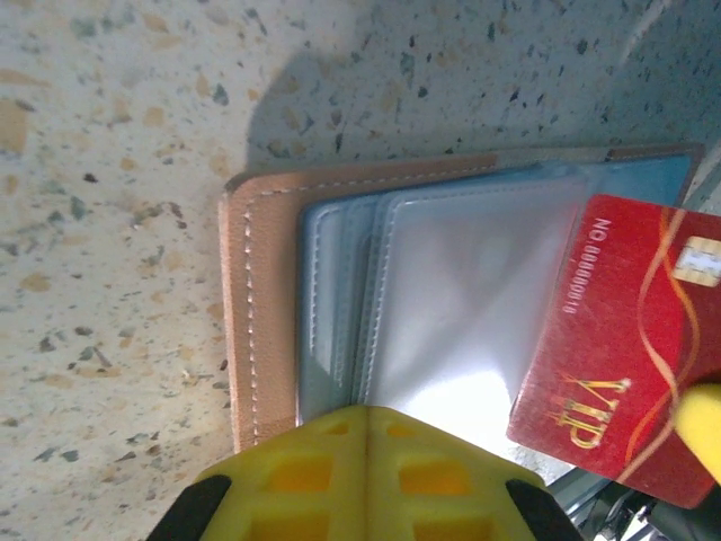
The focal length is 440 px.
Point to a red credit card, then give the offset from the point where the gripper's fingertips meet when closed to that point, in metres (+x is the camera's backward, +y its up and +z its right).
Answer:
(632, 338), offset (-0.015, 0.017, 0.066)

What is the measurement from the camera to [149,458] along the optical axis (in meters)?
0.079

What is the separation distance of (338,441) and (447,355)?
0.037 m

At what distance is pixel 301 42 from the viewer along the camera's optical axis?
64mm

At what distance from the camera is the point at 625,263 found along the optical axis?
10.3cm

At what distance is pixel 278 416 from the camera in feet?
0.279

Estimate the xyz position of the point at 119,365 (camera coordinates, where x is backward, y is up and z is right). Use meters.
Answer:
(-0.069, -0.015, -0.038)

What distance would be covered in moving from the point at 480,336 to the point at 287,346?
0.158 feet

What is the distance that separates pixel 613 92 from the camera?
4.45 inches

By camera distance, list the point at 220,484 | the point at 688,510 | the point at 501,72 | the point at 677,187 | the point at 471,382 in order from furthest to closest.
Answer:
the point at 688,510 > the point at 677,187 > the point at 471,382 > the point at 501,72 > the point at 220,484

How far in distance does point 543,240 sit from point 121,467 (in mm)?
97

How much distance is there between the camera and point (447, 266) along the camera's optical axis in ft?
0.289

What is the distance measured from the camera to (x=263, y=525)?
0.192 ft

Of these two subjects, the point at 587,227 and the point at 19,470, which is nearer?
the point at 19,470

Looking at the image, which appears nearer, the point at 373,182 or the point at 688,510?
the point at 373,182

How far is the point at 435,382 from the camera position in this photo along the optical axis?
10.3 cm

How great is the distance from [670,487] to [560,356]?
0.048m

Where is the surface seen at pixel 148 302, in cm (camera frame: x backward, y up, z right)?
(-6.7, -0.5, -3.3)
